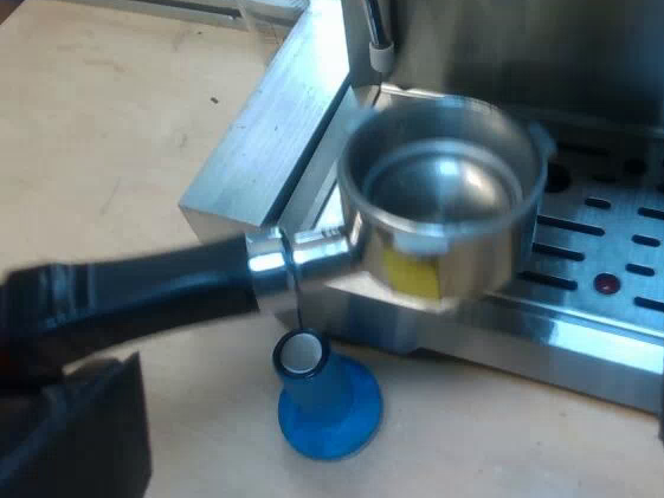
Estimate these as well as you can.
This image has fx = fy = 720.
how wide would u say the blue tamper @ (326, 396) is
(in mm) 48 millimeters
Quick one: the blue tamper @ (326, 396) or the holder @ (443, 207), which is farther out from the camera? the blue tamper
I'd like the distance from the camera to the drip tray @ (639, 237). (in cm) 33.1 centimeters
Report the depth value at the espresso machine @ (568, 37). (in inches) 13.4 inches
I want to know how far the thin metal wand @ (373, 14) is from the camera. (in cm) 35.6 centimeters
